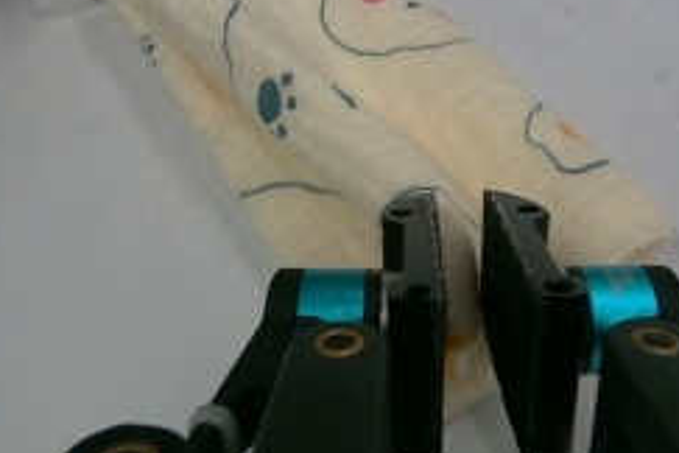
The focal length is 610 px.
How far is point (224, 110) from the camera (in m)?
0.184
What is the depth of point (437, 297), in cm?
7.3
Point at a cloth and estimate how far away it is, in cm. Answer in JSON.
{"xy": [353, 107], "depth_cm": 13.4}
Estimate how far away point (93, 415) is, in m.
0.153
